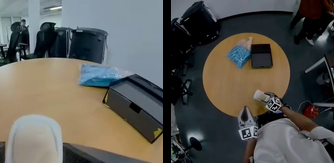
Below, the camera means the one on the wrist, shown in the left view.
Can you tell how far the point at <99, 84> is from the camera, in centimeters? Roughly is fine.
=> approx. 47 cm
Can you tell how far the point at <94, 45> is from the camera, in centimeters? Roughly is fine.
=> approx. 178 cm
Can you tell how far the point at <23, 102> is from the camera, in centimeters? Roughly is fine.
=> approx. 26 cm
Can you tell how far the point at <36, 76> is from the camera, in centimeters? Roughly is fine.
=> approx. 45 cm
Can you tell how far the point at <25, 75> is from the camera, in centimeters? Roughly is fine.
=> approx. 43 cm
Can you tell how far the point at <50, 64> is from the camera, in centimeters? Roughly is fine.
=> approx. 66 cm
